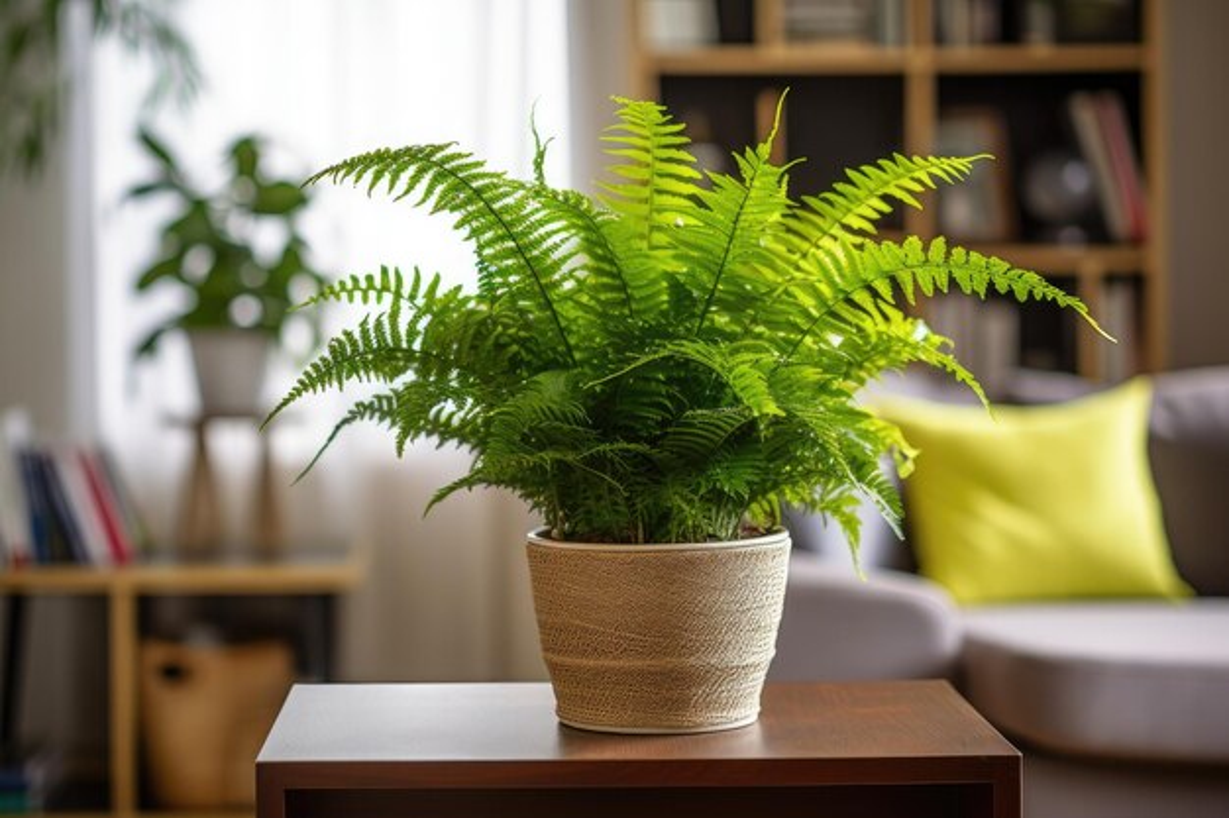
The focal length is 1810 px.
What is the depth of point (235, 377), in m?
3.367
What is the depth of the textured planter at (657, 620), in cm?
143.0
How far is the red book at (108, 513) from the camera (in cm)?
337.5
